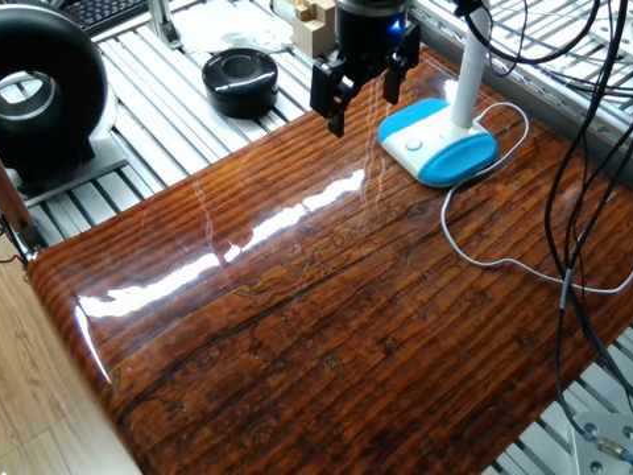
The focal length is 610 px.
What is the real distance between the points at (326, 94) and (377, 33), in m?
0.083
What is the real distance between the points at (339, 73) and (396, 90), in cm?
9.0
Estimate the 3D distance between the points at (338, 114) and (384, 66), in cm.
7.5
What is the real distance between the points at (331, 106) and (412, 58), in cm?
12.4
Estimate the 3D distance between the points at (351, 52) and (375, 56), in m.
0.038
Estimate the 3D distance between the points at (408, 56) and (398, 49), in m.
0.014
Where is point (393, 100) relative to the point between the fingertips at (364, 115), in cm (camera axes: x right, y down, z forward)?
3.6, -2.0, 1.2
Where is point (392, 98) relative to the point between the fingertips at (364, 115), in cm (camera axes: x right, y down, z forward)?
3.5, -2.3, 1.1
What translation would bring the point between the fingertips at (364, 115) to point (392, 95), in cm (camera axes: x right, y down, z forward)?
3.4, -2.6, 0.8
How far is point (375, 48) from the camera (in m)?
0.626
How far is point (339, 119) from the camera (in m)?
0.698
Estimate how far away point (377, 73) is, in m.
0.690
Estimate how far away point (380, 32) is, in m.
0.612
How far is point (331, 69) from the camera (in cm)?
63.0
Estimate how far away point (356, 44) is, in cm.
62.7
